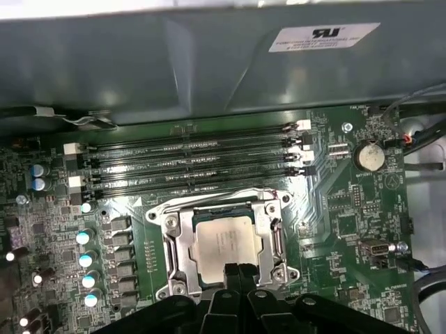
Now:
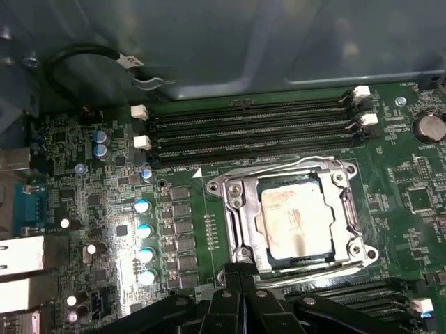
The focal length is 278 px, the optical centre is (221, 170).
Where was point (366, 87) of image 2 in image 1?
[308, 121]
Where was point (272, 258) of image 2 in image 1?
[202, 282]
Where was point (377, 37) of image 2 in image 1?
[314, 87]
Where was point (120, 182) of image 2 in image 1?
[62, 211]
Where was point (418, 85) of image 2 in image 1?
[368, 108]
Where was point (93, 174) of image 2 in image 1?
[36, 203]
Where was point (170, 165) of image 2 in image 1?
[110, 195]
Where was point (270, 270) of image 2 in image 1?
[201, 291]
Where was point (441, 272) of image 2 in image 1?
[353, 288]
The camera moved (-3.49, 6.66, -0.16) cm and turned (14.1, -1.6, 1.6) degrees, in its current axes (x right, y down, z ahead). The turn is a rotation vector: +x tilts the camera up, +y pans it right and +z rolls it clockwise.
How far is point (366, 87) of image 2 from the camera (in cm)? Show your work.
In image 1: (308, 121)
Lens distortion: small
With the camera's turn undone = (308, 121) rotated by (-14.1, 1.6, -1.6) degrees = (315, 187)
Parallax in y = 187 - 87 = 100 px
Pixels from centre = 187 - 170 = 17 px
Depth = (focal length · move down - pixels from centre · move ahead) / parallax = (278 · 6.66 - 17 · (-0.16)) / 100 = (1851.48 - (-2.72)) / 100 = 1854.2 / 100 = 18.5 cm
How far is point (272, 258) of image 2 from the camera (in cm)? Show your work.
In image 1: (202, 282)
Lens distortion: small
With the camera's turn undone = (202, 282) rotated by (-14.1, 1.6, -1.6) degrees = (212, 373)
Parallax in y = 373 - 258 = 115 px
Pixels from centre = 373 - 170 = 203 px
Depth = (focal length · move down - pixels from centre · move ahead) / parallax = (278 · 6.66 - 203 · (-0.16)) / 115 = (1851.48 - (-32.48)) / 115 = 1883.96 / 115 = 16.4 cm
